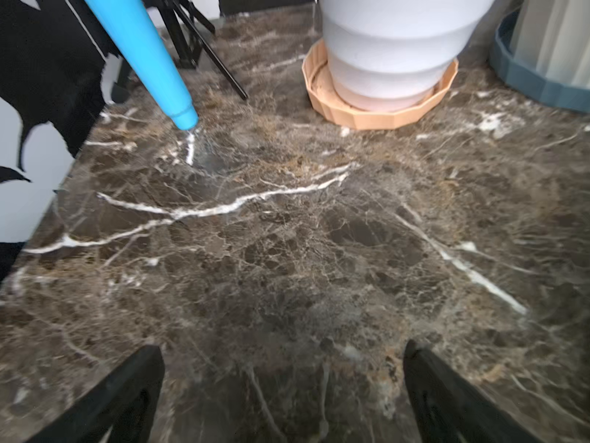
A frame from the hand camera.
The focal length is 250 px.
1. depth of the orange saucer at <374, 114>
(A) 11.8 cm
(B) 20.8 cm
(B) 20.8 cm
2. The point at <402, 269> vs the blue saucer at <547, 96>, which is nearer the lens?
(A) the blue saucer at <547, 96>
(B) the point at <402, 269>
(B) the point at <402, 269>
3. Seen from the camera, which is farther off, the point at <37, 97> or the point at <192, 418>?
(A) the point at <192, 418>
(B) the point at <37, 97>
(B) the point at <37, 97>
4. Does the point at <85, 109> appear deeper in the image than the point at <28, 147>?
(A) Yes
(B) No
(A) Yes
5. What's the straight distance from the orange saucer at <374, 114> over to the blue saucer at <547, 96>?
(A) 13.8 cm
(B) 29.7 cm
(A) 13.8 cm
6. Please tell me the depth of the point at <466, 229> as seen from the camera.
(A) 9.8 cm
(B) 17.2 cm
(B) 17.2 cm
